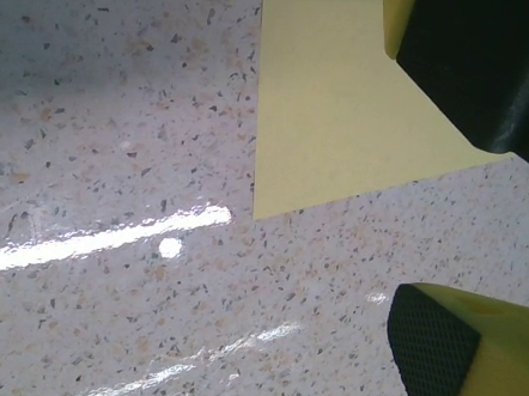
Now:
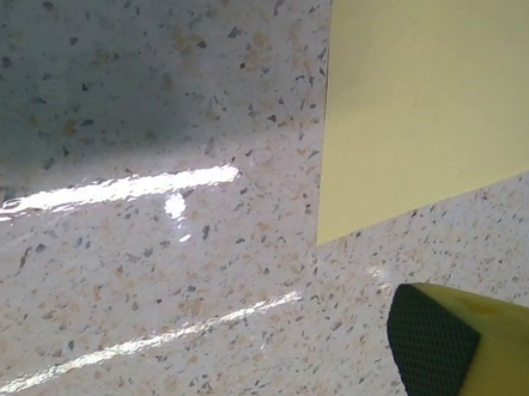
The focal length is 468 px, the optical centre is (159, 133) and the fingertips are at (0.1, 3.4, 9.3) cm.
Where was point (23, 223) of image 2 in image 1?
[10, 193]
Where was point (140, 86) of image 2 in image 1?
[101, 82]
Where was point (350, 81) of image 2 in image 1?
[279, 79]
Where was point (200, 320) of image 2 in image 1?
[164, 285]
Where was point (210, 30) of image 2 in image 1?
[155, 37]
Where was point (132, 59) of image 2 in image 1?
[93, 60]
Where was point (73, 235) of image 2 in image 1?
[51, 204]
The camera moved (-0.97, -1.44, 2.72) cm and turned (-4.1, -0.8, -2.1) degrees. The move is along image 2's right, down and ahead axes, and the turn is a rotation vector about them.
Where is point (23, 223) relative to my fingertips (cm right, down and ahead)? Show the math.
Same point in image 1: (10, 193)
Lens distortion: small
Without the rotation = (10, 193) rotated by (4.1, 0.8, 2.1) degrees = (17, 154)
Shift in y = 154 - 223 = -69 px
Pixels from centre = 154 - 133 = 21 px
Depth = (focal length × move down - pixels from centre × move ahead) / shift = (468 × (-1.44) - 21 × 2.72) / (-69) = (-673.92 - 57.12) / (-69) = -731.04 / (-69) = 10.6 cm
Right of the camera = (x - centre x) × depth / focal length = (23 - 159) × 10.6 / 468 = -3.1 cm
Down from the camera = (y - centre y) × depth / focal length = (223 - 133) × 10.6 / 468 = 2.0 cm
From the fingertips = (right, down, depth) - fingertips = (-3.1, 2.0, 10.6) - (0.1, 3.4, 9.3) = (-3.2, -1.4, 1.3) cm
Between the fingers? no
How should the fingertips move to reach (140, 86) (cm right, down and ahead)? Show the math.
Same point in image 1: (101, 82)
Lens distortion: small
Without the rotation = (101, 82) rotated by (4.1, 0.8, 2.1) degrees = (110, 46)
Shift in y = 46 - 86 = -40 px
Pixels from centre = 46 - 133 = -87 px
Depth = (focal length × move down - pixels from centre × move ahead) / shift = (468 × (-1.44) - (-87) × 2.72) / (-40) = (-673.92 - (-236.64)) / (-40) = -437.28 / (-40) = 10.9 cm
Right of the camera = (x - centre x) × depth / focal length = (140 - 159) × 10.9 / 468 = -0.4 cm
Down from the camera = (y - centre y) × depth / focal length = (86 - 133) × 10.9 / 468 = -1.1 cm
From the fingertips = (right, down, depth) - fingertips = (-0.4, -1.1, 10.9) - (0.1, 3.4, 9.3) = (-0.5, -4.5, 1.6) cm
Between the fingers? no
